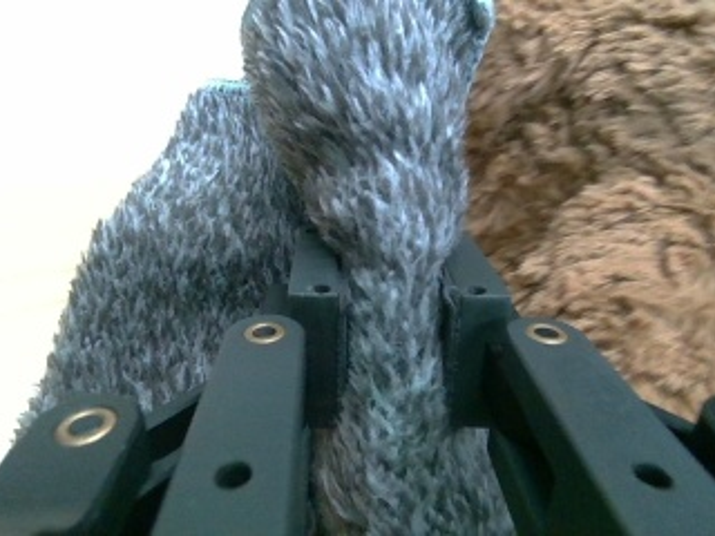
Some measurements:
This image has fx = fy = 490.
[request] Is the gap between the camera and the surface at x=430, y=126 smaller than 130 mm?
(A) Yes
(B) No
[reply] (A)
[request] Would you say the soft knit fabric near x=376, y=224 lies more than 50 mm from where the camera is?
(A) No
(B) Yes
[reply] (B)
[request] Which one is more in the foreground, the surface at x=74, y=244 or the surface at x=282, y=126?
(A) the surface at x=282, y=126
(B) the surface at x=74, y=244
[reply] (A)
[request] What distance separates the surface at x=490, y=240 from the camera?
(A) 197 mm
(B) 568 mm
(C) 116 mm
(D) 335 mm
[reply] (A)
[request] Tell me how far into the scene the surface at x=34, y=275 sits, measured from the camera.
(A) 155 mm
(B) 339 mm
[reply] (A)
